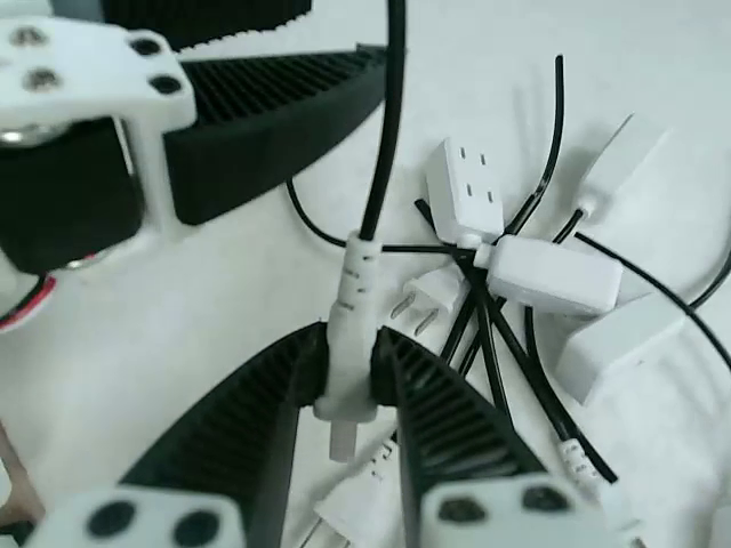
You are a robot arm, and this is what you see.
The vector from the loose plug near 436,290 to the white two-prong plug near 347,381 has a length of 11.6 cm.
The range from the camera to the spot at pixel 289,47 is 30.8 cm.
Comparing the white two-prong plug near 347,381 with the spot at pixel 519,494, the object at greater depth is the white two-prong plug near 347,381.
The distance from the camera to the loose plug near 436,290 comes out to 23.3 cm.
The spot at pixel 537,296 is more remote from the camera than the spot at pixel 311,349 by 9.5 cm.
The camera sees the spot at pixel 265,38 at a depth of 31.1 cm.
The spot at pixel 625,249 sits 25.0 cm from the camera.
